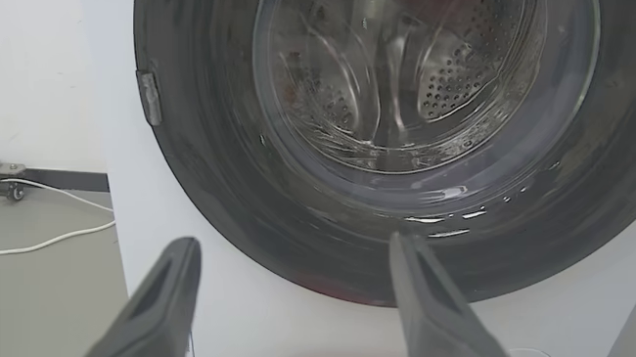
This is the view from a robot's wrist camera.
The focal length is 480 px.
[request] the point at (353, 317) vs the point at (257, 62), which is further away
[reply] the point at (353, 317)
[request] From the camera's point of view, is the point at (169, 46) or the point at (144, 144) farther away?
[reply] the point at (144, 144)
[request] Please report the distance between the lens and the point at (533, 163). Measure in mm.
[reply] 477mm
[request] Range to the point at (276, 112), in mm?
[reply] 487mm
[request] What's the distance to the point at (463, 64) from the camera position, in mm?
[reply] 481mm
